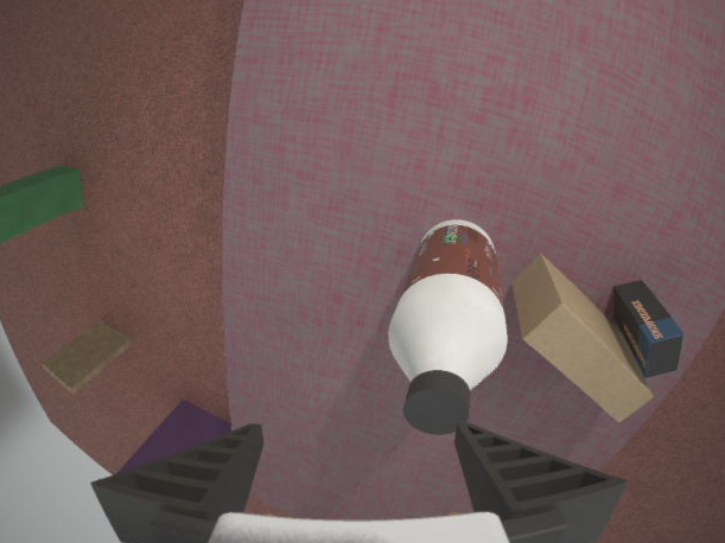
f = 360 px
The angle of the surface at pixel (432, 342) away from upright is 31 deg.
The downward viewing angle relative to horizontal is 60 deg.
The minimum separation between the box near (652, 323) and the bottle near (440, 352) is 4.7 inches.
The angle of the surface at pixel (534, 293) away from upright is 0 deg.
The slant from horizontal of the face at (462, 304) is 59 deg.
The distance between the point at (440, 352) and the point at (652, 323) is 7.5 inches.
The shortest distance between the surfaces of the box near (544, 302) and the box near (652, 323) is 0.2 inches.
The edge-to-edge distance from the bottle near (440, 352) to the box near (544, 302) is 0.8 inches.
